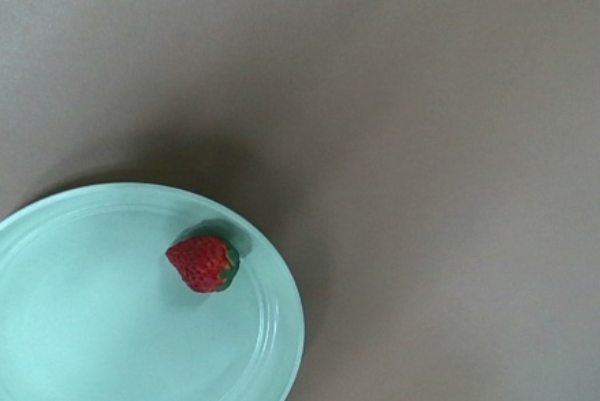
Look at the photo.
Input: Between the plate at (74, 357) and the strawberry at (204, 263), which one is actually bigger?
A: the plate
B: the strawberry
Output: A
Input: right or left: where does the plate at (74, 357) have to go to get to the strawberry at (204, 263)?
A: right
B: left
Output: A
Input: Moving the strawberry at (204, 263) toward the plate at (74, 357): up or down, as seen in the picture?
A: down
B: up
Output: A
